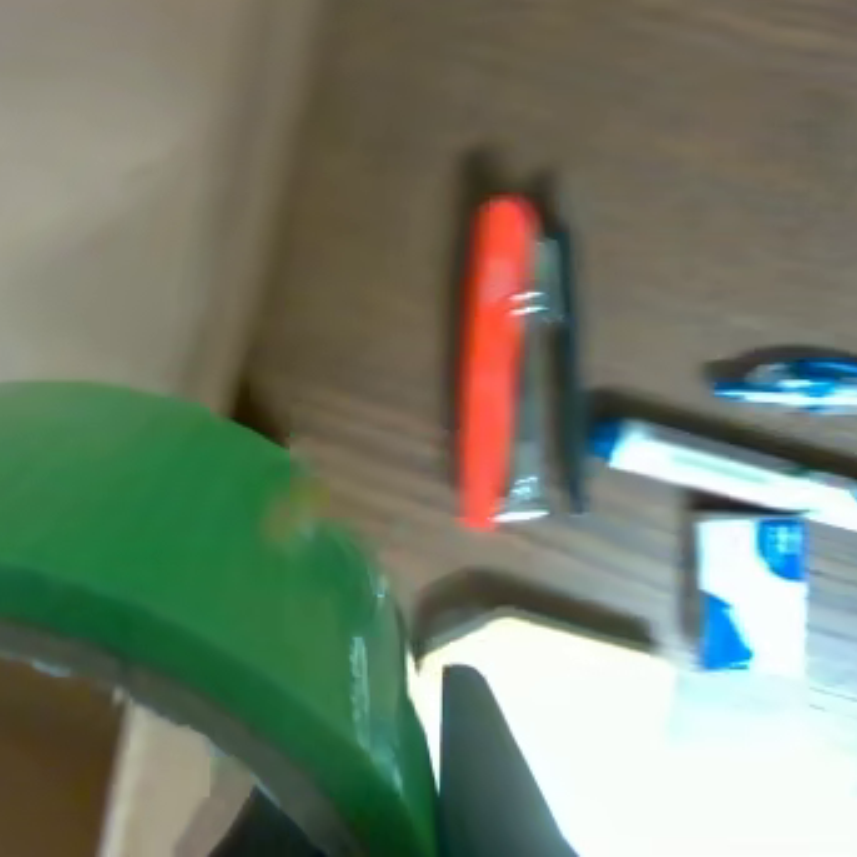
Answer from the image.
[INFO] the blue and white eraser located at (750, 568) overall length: 5.0cm
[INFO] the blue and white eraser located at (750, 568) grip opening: 3.2cm
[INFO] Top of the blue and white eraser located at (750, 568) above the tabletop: 1.6cm
